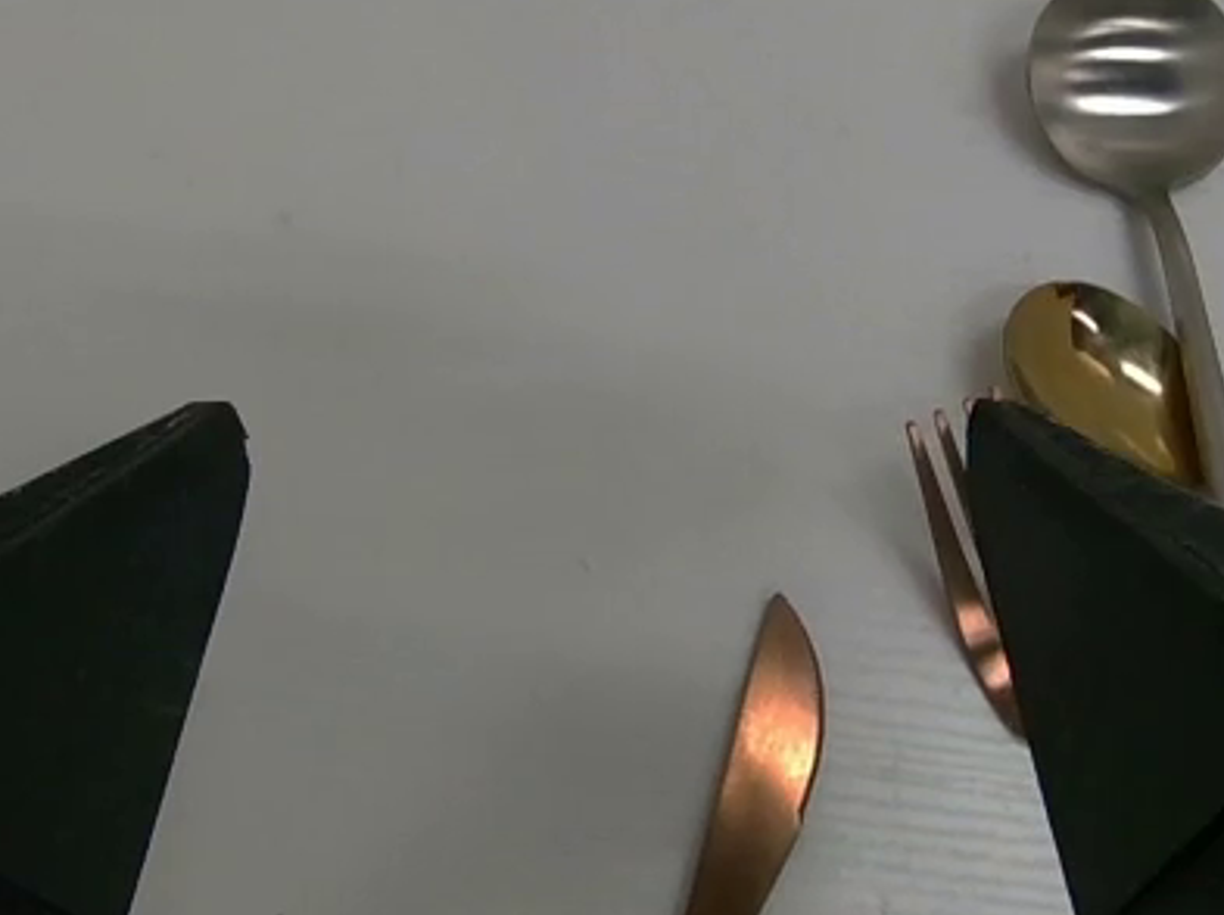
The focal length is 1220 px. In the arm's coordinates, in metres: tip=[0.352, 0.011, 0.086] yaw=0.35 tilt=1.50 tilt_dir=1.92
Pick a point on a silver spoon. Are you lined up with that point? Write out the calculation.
Silver spoon: at (1138, 60)
Spot straight below the gripper: (602, 635)
Error right in the image ≈ 0.112 m
Error up in the image ≈ 0.118 m
Image right, in the arm's axes = (cos(yaw), sin(yaw)) = (cos(0.35), sin(0.35)) = (0.939, 0.343)
Image up, in the arm's axes = (-sin(yaw), cos(yaw)) = (-0.343, 0.939)
Move = error right × image right + error up × image up = 0.112 × (0.939, 0.343) + 0.118 × (-0.343, 0.939) = (0.065, 0.149) m
New position = tip + move = (0.352, 0.011) + (0.065, 0.149) = (0.417, 0.160) m
Length of the move = √(0.065² + 0.149²) = 0.163 m
Lined up (within 0.02 m)? 0.163 ≥ 0.02, so no
